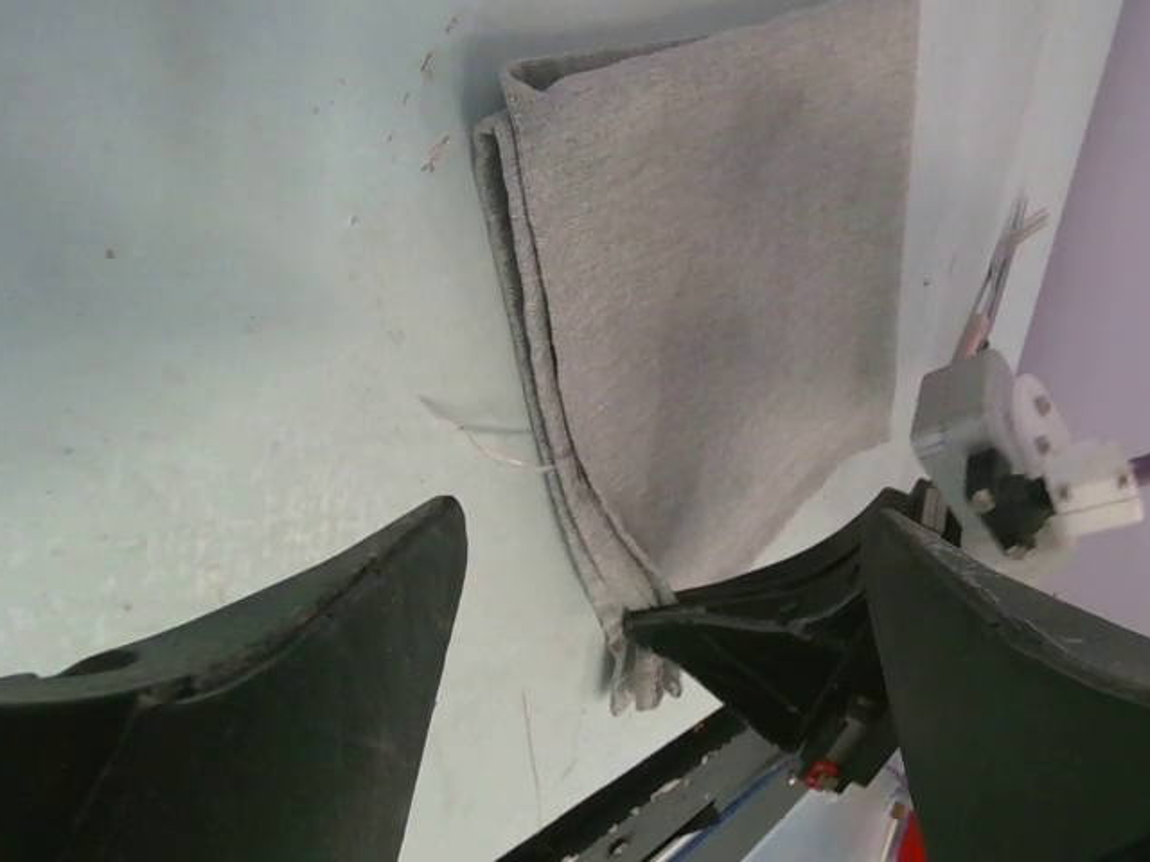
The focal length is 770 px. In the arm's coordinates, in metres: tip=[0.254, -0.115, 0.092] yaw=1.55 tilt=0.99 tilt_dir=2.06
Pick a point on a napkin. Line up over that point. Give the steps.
Napkin: at (714, 270)
Where the gripper would land: (388, 414)
Offset right in the picture ≈ 0.142 m
Offset up in the picture ≈ 0.008 m
Picture right, in the arm's axes = (cos(yaw), sin(yaw)) = (cos(1.55), sin(1.55)) = (0.021, 1.000)
Picture up, in the arm's axes = (-sin(yaw), cos(yaw)) = (-1.000, 0.021)
Move = offset right × picture right + offset up × picture up = 0.142 × (0.021, 1.000) + 0.008 × (-1.000, 0.021) = (-0.005, 0.142) m
Target = tip + move = (0.254, -0.115) + (-0.005, 0.142) = (0.249, 0.027) m
Distance to move = √((-0.005)² + 0.142²) = 0.142 m
Lined up before moving (within 0.02 m)? 0.142 ≥ 0.02, so no
